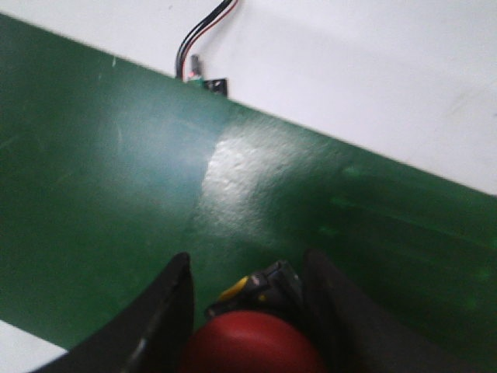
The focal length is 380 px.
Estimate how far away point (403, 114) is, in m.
0.25
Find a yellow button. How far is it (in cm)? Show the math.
Location: (235, 289)
Opposite edges: (219, 300), (247, 280)
Span in the image = √((247 − 219)² + (300 − 280)²) = 34 px
Physical span ≈ 1.2 cm
Distance = focal length × physical span / span in the image = 380 × 1.2 / 34 = 13.4 cm
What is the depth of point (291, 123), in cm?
18.7
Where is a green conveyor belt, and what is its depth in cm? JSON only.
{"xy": [132, 167], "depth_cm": 19.6}
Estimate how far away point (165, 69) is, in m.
0.26
